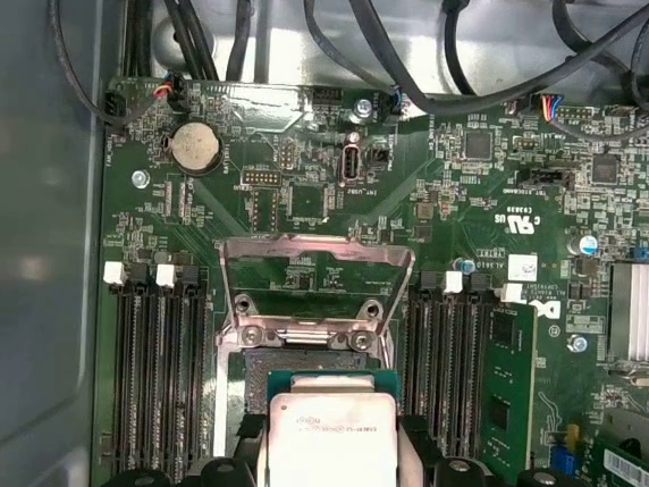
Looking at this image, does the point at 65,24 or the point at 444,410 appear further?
the point at 444,410

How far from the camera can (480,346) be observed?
0.194m

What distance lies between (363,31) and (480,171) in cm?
8.6

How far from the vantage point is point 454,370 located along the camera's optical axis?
19.5 cm

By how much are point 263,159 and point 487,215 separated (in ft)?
0.331

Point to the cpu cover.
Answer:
[315,248]

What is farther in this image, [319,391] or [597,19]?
[597,19]

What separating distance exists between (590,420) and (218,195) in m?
0.192

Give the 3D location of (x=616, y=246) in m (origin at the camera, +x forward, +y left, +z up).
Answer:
(0.205, -0.131, -0.002)

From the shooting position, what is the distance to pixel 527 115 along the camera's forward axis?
8.03 inches

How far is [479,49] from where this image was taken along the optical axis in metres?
0.216

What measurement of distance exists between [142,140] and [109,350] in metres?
0.091

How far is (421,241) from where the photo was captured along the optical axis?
7.82 inches

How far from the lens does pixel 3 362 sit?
0.130 m

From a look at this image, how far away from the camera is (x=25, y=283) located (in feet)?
0.461

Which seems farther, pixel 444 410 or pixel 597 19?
pixel 597 19

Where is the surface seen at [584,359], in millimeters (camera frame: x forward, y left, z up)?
(202, -116, -52)

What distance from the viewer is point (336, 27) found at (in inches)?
8.35
